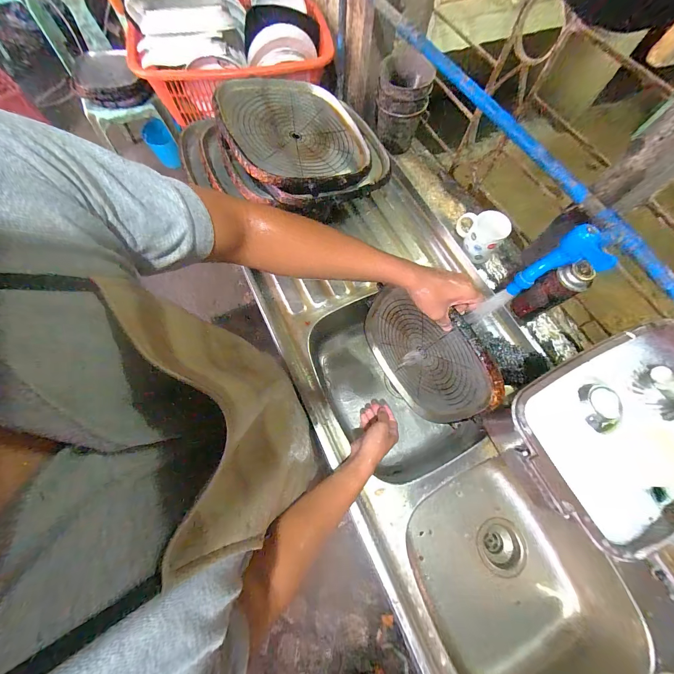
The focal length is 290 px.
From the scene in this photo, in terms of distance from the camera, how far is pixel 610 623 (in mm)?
547

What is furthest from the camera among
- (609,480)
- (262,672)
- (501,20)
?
(501,20)

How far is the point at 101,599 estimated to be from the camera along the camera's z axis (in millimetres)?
148

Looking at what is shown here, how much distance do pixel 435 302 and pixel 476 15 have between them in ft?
4.564

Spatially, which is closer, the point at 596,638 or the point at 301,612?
the point at 596,638

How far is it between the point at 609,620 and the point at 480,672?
26.2cm

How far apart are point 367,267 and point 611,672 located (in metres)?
0.806

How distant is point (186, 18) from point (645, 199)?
3.353ft

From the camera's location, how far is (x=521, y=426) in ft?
1.401

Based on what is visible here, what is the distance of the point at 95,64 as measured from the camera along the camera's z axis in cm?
133.9

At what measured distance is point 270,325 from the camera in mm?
668

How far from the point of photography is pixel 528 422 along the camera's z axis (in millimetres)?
422

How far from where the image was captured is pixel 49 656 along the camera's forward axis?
129mm

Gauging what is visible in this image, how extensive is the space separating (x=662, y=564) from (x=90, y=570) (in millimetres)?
847

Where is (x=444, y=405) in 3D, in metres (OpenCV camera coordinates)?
(0.225, 0.143, 0.615)

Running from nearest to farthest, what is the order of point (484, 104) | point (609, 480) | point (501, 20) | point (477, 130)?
point (609, 480) < point (484, 104) < point (477, 130) < point (501, 20)

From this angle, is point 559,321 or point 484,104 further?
point 559,321

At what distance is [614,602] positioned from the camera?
21.86 inches

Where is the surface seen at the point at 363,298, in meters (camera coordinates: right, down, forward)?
(0.063, -0.093, 0.700)

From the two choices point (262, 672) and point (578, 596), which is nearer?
point (578, 596)

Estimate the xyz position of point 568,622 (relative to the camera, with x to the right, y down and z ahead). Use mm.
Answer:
(465, 573, 588)

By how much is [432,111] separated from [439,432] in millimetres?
840

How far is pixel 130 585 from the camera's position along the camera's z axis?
159 millimetres
